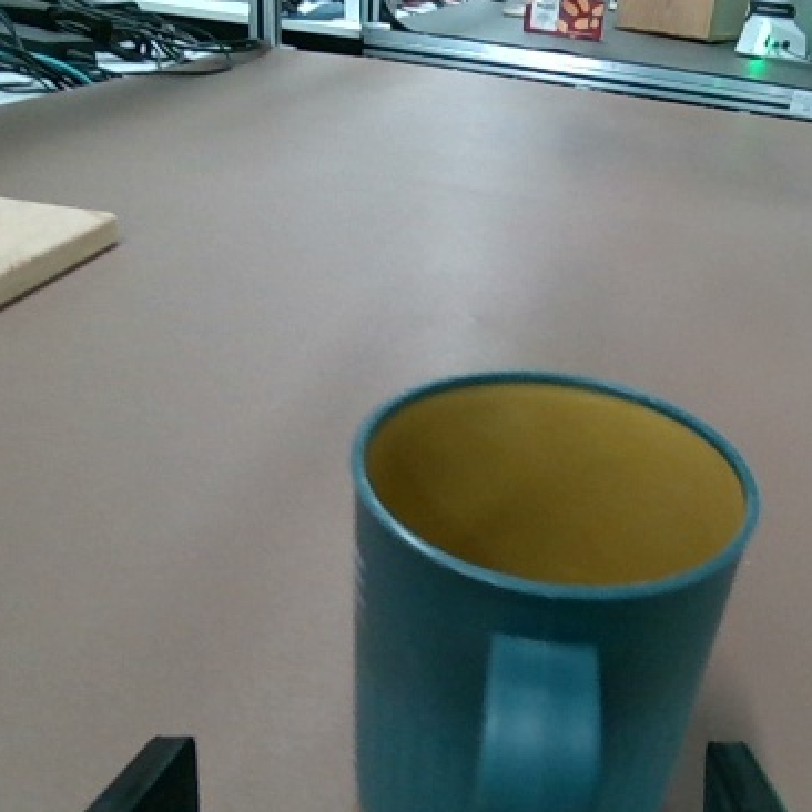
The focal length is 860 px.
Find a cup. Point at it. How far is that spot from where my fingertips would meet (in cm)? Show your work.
Where the fingertips would meet: pixel (454, 756), depth ≈ 16.4 cm
Cup: pixel (557, 522), depth ≈ 21.3 cm
Forward = object depth - fingertip depth = 21.3 - 16.4 = 4.9 cm
Right of the fingertips ≈ 2.3 cm
Down from the fingertips ≈ -4.0 cm
Straight-line distance = √(forward² + right² + down²) = √(4.9² + 2.3² + (-4.0)²) = 6.7 cm
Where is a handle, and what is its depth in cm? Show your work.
Location: (538, 766)
Opposite edges: (476, 793), (593, 808)
Apparent size = √((593 - 476)² + (808 - 793)²) = 118 px
Real size ≈ 1.7 cm
Depth = focal length × real size / apparent size = 860 × 1.7 / 118 = 12.4 cm
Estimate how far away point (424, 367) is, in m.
0.423
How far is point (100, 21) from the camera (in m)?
1.145
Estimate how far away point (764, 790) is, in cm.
12.9
